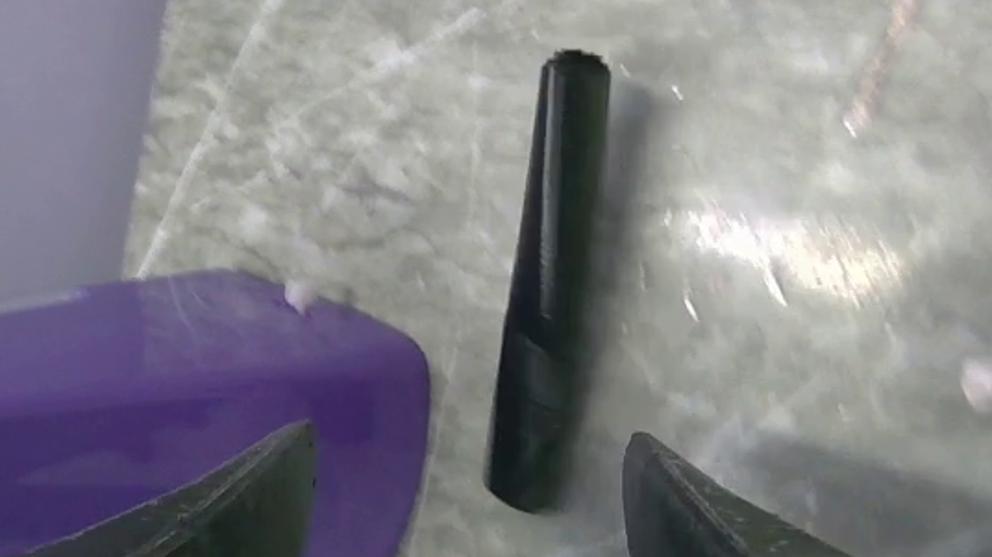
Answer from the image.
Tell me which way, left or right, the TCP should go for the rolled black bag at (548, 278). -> right
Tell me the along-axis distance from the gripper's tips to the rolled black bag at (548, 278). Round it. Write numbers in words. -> six centimetres
